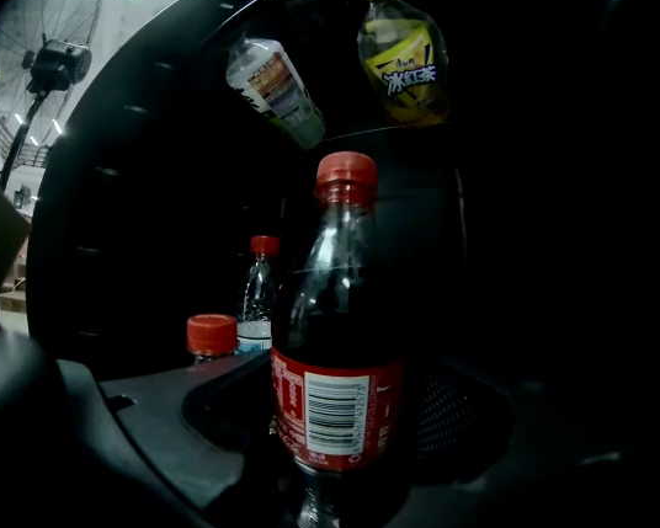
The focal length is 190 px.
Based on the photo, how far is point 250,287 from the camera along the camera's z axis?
19.7 cm

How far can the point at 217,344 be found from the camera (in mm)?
96

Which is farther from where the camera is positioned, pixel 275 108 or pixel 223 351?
pixel 275 108

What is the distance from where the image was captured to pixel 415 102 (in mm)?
179

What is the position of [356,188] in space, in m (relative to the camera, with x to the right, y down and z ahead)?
(0.011, -0.032, 0.075)

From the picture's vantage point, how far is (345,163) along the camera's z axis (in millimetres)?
74

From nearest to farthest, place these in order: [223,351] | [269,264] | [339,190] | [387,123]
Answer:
[339,190] < [223,351] < [269,264] < [387,123]

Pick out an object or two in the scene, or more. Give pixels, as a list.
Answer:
- yellow-capped drink bottle [400, 58]
- clear plastic soda bottle [336, 357]
- white-labelled clear bottle [273, 90]

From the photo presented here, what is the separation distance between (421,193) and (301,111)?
0.723 feet

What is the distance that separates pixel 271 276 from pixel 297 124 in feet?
0.791

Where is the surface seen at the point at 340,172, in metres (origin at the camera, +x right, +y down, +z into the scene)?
(0.004, -0.039, 0.074)

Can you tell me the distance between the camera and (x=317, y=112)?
262mm

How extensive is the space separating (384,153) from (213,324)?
29.8 centimetres

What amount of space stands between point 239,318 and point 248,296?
1.06 inches

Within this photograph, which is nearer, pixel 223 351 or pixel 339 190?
pixel 339 190

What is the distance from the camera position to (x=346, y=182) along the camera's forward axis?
0.074m

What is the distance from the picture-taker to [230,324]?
10.5 cm

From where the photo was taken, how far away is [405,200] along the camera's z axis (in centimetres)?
23.9
